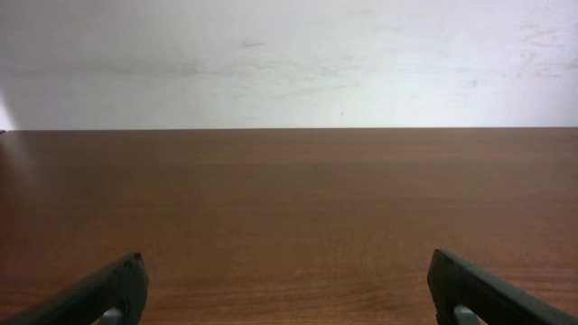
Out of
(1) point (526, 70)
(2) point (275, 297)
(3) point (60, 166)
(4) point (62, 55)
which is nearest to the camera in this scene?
(2) point (275, 297)

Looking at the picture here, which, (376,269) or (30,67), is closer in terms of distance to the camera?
(376,269)

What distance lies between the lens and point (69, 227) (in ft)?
1.168

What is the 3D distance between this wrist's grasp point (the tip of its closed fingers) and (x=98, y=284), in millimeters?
52

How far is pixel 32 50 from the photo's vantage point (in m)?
0.528

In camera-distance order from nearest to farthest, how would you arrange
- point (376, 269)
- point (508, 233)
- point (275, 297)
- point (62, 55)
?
point (275, 297), point (376, 269), point (508, 233), point (62, 55)

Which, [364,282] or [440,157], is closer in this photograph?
[364,282]

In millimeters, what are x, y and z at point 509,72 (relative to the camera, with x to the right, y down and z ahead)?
(444, -183, 587)

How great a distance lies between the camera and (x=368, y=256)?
1.057 ft

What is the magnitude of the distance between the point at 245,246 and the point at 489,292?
0.290 metres

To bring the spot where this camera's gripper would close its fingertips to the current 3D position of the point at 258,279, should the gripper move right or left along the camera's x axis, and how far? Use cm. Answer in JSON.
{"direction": "left", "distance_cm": 3.1}

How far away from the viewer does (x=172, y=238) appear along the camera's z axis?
34.1cm

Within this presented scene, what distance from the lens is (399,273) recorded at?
302 millimetres

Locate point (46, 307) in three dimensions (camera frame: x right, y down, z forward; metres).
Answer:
(-0.051, 0.030, 0.061)

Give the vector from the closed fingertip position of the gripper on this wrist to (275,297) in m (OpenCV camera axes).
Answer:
(-0.013, 0.094, 0.182)

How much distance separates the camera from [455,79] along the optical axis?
59.0 centimetres

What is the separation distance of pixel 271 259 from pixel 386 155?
12.23 inches

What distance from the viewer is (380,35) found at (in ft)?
1.780

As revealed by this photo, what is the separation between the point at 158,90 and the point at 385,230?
1.601ft

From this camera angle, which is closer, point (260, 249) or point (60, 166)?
point (260, 249)

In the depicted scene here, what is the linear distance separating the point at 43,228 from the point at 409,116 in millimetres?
643

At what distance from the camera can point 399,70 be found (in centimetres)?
57.7

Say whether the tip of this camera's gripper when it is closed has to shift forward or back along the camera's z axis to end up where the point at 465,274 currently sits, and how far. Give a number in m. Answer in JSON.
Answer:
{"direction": "back", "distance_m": 0.019}

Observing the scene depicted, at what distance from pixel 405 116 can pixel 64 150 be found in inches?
26.42

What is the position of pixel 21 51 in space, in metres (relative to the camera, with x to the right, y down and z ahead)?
(-0.490, -0.203, 0.529)

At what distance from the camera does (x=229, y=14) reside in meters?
0.514

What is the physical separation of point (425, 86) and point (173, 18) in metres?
0.498
